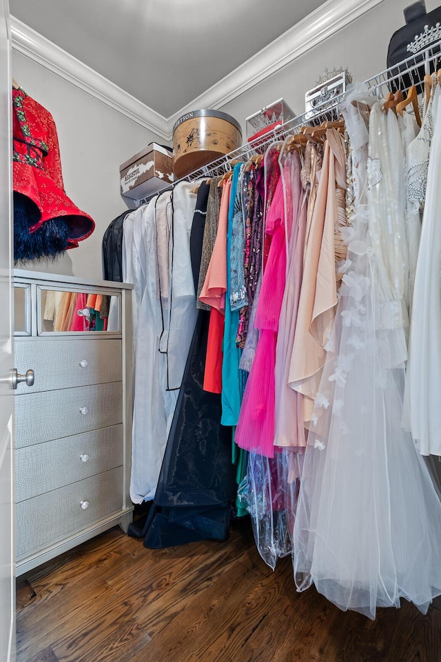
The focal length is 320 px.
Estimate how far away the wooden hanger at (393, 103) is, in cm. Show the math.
Opposite edges: (400, 90), (385, 112)
Physical size: about 7.3 cm
Size in pixels = sqrt((400 - 385)^2 + (112 - 90)^2) = 27 px
Distance = focal length * physical size / size in pixels = 320 * 7.3 / 27 = 86.5 cm
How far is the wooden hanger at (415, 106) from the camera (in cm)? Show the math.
Opposite edges: (412, 86), (419, 127)
Physical size: about 11.8 cm
Size in pixels = sqrt((419 - 412)^2 + (127 - 86)^2) = 42 px
Distance = focal length * physical size / size in pixels = 320 * 11.8 / 42 = 89.9 cm
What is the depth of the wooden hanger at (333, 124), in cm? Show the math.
Opposite edges: (324, 127), (344, 123)
Physical size: about 6.5 cm
Size in pixels = sqrt((344 - 324)^2 + (127 - 123)^2) = 20 px
Distance = focal length * physical size / size in pixels = 320 * 6.5 / 20 = 104.0 cm
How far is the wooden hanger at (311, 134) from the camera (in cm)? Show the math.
Opposite edges: (298, 135), (325, 136)
Physical size: about 8.8 cm
Size in pixels = sqrt((325 - 298)^2 + (136 - 135)^2) = 27 px
Distance = focal length * physical size / size in pixels = 320 * 8.8 / 27 = 104.3 cm
